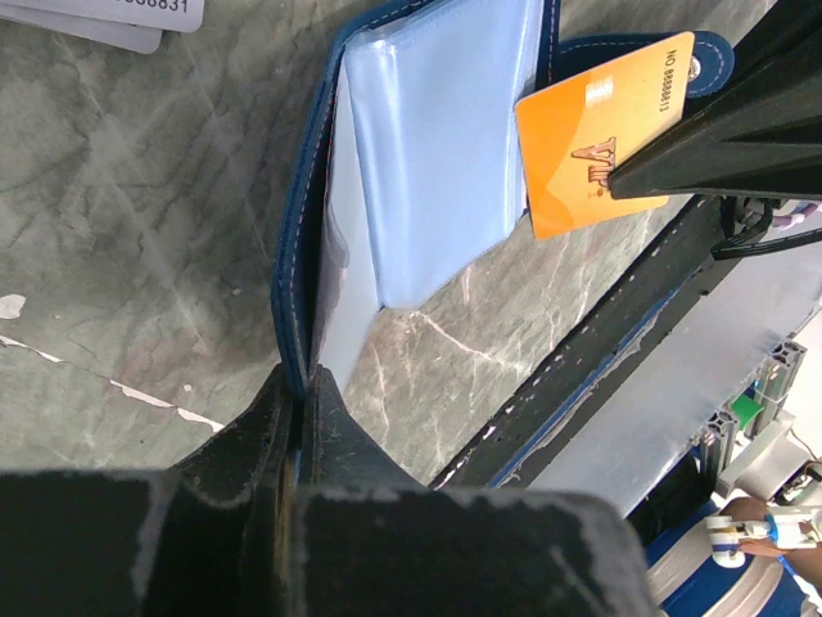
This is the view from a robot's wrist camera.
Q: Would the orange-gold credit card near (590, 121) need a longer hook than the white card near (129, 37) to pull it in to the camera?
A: Yes
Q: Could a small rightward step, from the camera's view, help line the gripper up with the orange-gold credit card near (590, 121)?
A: Yes
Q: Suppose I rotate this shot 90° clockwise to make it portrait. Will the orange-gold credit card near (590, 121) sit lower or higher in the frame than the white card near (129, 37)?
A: Lower
